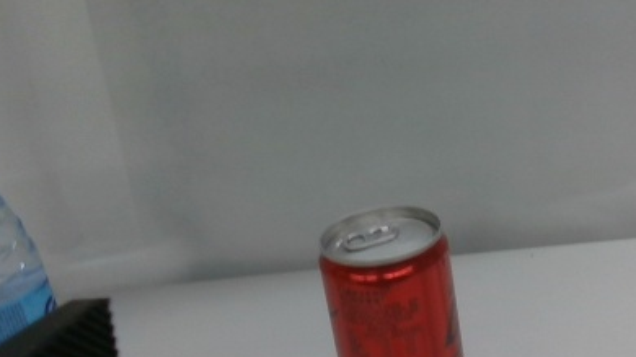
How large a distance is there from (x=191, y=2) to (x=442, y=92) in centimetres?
20.4

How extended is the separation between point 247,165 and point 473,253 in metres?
0.206

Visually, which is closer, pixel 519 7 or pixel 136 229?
pixel 519 7

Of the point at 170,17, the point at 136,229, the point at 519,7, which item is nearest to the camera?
the point at 519,7

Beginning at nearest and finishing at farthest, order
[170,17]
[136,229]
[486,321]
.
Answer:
[486,321], [170,17], [136,229]

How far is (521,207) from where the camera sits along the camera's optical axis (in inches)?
23.65

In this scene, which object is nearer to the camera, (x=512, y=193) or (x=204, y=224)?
(x=512, y=193)

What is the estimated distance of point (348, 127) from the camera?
0.591 m

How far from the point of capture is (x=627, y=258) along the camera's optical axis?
542 mm

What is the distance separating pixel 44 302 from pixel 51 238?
0.119m

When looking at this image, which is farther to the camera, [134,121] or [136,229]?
[136,229]

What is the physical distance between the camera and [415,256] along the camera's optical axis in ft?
0.942

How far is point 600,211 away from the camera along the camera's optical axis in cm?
59.4

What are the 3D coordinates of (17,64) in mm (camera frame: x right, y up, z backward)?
(-234, 90, -598)

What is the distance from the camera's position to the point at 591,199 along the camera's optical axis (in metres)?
0.591

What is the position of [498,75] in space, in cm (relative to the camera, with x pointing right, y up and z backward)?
(13.9, 7.9, -55.9)

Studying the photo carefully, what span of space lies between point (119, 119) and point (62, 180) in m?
0.076

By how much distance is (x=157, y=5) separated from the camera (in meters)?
0.569

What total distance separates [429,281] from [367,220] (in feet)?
0.152

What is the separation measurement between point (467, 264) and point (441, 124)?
113 millimetres

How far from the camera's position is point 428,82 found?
568mm

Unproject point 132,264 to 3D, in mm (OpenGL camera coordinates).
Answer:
(-161, -75, -664)

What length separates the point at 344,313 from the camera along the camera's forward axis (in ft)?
0.982
